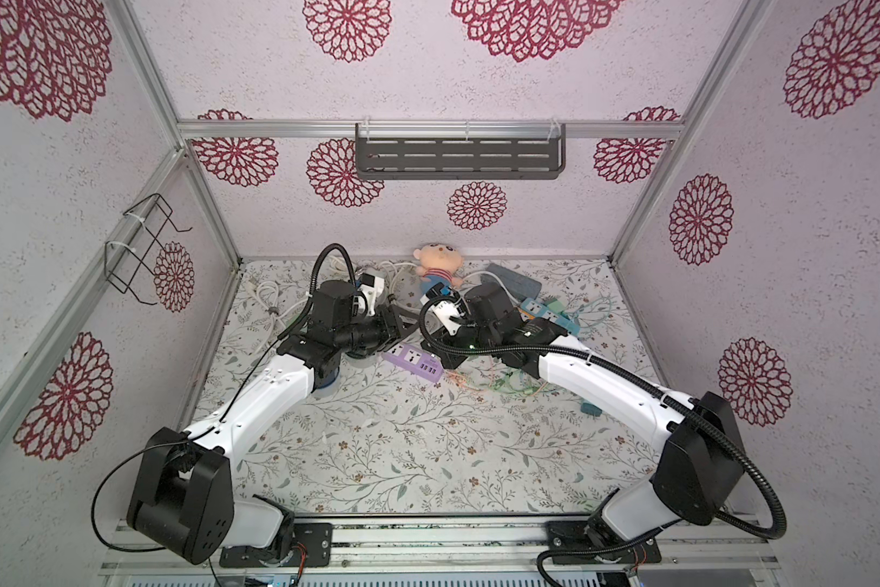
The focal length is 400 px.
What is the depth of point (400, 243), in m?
1.246
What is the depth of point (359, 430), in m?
0.902
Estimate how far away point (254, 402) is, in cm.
50.4
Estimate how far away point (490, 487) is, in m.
0.827
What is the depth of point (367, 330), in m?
0.700
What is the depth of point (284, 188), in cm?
108.8
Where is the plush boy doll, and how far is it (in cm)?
(442, 260), 112.6 cm
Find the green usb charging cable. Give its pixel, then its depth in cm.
(500, 386), 96.5 cm
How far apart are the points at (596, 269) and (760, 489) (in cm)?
90.7
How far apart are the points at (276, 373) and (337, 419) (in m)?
0.402
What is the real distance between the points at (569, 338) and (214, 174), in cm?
95.1
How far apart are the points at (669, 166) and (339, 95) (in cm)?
82.5
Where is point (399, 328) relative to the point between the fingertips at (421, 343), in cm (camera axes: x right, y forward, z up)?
-4.1, -9.1, 3.7
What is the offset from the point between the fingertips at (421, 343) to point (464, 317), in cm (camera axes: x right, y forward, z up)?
7.3, -9.1, 5.6
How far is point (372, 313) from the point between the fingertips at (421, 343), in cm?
13.5
